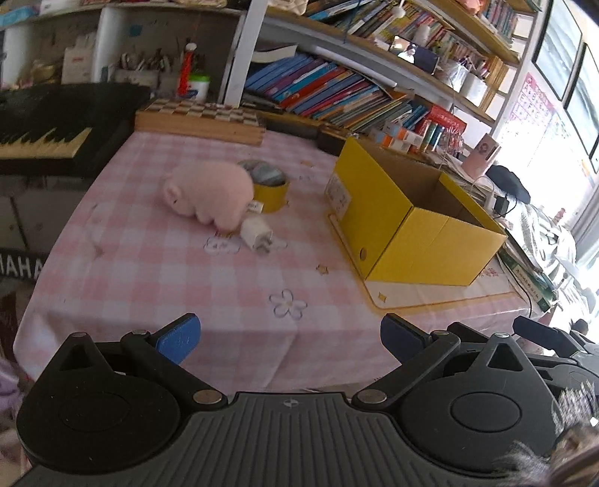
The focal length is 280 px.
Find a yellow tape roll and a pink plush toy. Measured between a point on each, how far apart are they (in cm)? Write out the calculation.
Yellow tape roll: pixel (267, 190), depth ~ 37.0 cm
Pink plush toy: pixel (208, 193), depth ~ 30.1 cm
Difference across the image ~ 6.3 cm
Depth difference = 37.0 - 30.1 = 6.9 cm
Straight-line distance = sqrt(difference across the image**2 + depth difference**2) = sqrt(6.3**2 + 6.9**2) = 9.3 cm
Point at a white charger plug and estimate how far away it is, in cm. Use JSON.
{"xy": [255, 234], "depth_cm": 31.5}
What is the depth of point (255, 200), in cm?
37.6
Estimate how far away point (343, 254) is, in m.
0.376
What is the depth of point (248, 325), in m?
0.251
